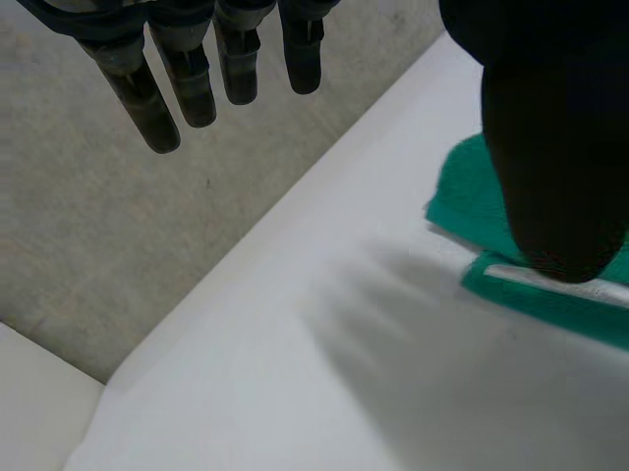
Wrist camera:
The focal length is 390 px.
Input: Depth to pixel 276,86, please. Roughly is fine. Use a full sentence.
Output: The distance between the lens and pixel 276,86 is 0.62 m.
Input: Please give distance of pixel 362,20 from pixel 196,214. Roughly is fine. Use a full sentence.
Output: The 3D distance between pixel 362,20 and pixel 196,214 comes to 0.42 m.
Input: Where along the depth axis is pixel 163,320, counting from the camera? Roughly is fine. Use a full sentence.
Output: Pixel 163,320 is at a depth of 0.64 m.
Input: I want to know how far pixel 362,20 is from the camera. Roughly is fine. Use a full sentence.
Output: The picture puts pixel 362,20 at a depth of 0.63 m.
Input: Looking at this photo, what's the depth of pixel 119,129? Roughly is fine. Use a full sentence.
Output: The camera sees pixel 119,129 at a depth of 0.57 m.
